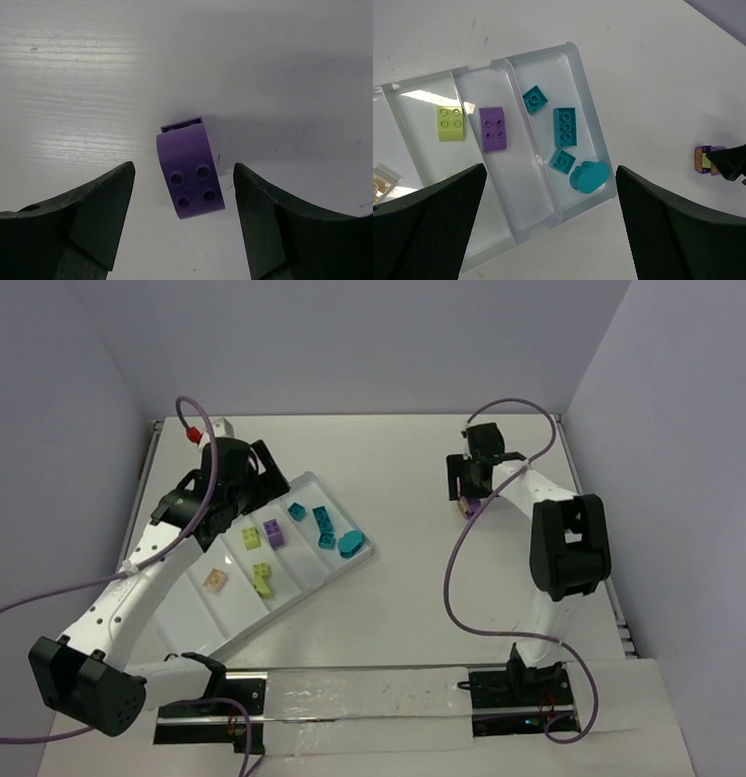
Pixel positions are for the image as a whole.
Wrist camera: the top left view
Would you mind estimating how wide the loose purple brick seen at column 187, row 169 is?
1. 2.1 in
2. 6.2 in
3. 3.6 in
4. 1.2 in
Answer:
4
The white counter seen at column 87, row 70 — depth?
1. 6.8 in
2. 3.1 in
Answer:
1
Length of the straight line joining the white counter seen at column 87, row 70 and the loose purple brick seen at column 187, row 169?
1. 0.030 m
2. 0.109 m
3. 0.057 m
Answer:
2
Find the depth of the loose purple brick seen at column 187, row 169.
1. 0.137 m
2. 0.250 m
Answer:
1
